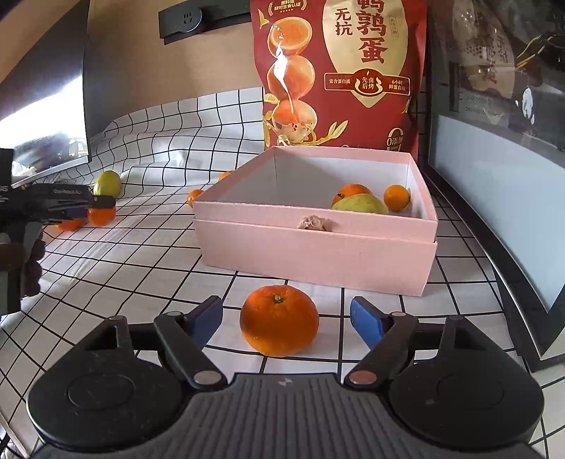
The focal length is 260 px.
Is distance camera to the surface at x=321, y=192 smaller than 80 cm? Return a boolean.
true
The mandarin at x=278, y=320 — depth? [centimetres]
12.4 cm
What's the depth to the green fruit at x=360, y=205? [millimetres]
207 mm
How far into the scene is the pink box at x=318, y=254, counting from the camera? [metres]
0.197 m
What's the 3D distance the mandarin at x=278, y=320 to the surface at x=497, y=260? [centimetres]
18.6 cm
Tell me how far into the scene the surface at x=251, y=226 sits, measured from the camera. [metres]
0.204 m
